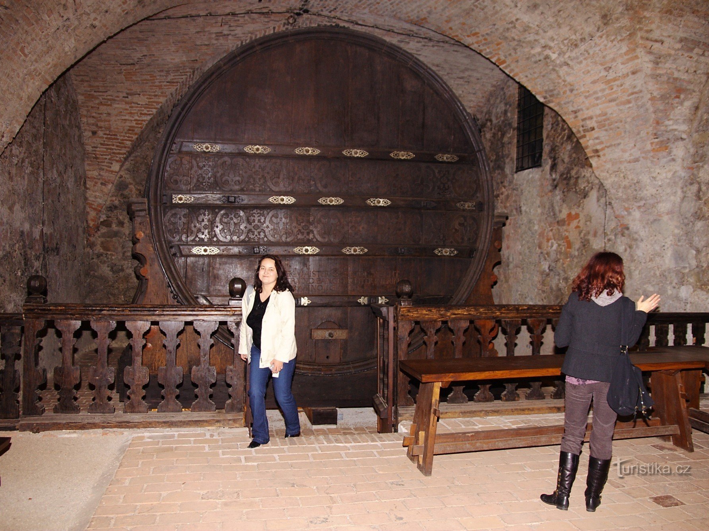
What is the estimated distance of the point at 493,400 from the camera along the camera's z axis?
4.17m

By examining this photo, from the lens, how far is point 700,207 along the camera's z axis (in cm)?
453

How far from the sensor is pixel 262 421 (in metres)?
3.46

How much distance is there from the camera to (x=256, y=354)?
360 centimetres

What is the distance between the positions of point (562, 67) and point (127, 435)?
14.9ft

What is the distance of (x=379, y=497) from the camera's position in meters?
2.76

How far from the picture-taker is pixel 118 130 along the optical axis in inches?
266

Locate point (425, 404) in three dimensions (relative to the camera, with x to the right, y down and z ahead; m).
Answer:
(0.39, 0.76, 3.11)

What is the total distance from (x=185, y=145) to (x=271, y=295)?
1469 mm

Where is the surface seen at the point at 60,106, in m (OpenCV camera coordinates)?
(-3.04, -1.65, 5.98)

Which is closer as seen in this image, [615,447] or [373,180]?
[615,447]

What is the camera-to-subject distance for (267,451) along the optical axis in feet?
11.0

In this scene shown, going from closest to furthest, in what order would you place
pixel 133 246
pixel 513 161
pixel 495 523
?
pixel 495 523 < pixel 133 246 < pixel 513 161

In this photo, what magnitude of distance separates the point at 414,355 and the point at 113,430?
2.21 m

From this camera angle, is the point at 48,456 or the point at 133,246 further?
the point at 133,246

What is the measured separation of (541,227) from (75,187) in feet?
17.3

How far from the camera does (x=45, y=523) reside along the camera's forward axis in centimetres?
254

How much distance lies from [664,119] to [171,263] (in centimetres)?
408

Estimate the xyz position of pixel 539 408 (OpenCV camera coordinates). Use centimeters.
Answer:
(133, 103, 408)

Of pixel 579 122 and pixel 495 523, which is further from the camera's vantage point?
pixel 579 122

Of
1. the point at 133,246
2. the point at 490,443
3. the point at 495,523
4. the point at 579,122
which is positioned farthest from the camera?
the point at 579,122

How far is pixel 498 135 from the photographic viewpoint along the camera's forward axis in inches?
277

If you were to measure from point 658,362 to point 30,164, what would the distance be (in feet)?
17.7
